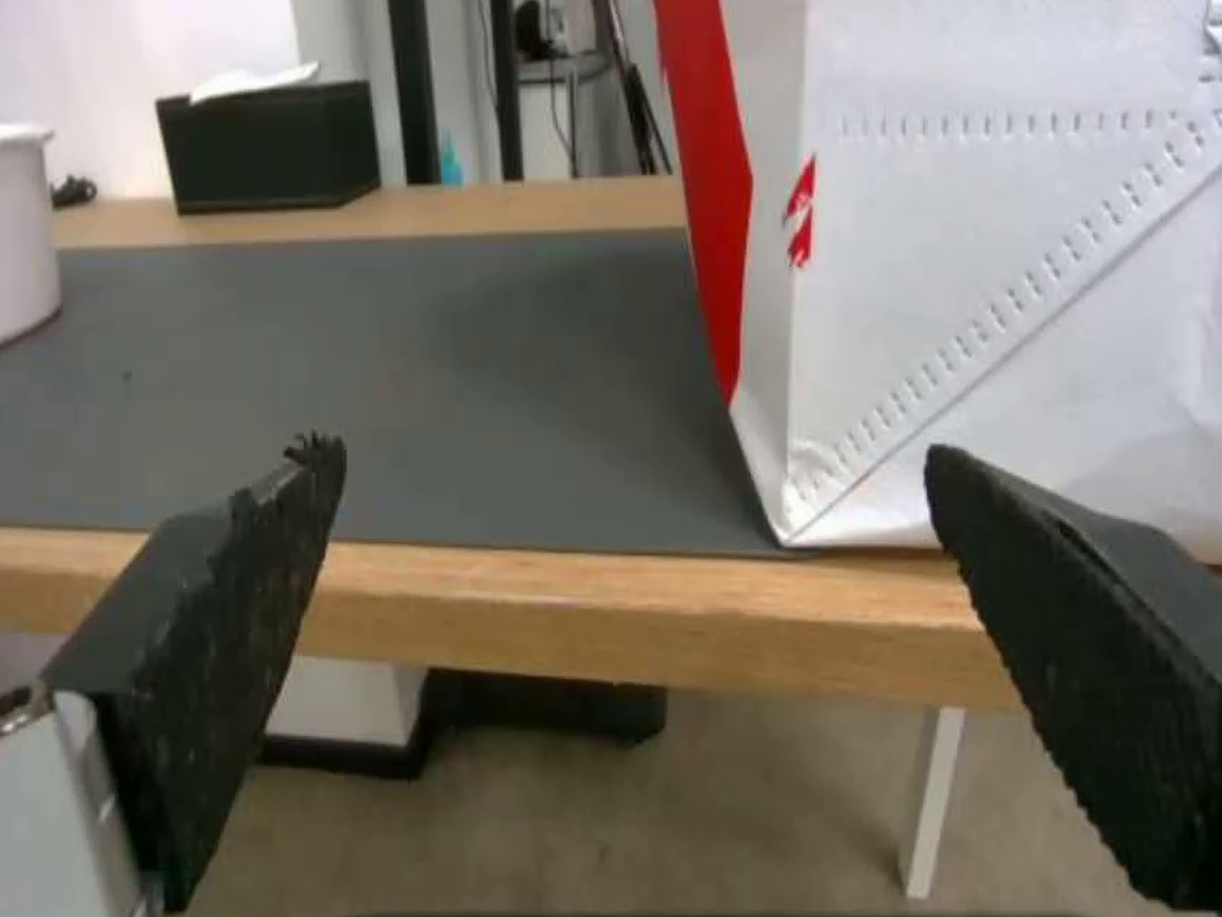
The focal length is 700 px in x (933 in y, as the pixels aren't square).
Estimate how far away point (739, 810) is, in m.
1.112
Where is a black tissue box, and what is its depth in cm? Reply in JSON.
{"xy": [280, 148], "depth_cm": 75.4}
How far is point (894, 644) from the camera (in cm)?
23.4
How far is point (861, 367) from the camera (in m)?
0.226
